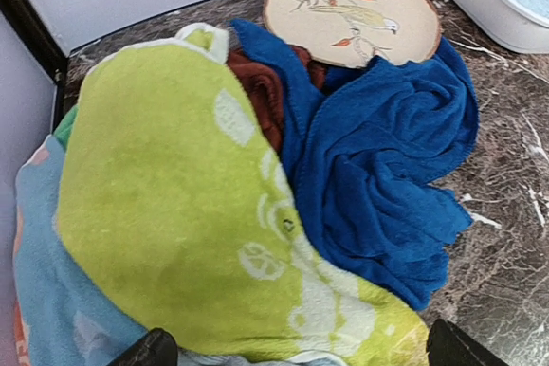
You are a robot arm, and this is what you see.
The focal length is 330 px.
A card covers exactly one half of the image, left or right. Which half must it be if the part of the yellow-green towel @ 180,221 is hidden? Left
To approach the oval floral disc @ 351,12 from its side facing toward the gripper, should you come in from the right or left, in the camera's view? Left
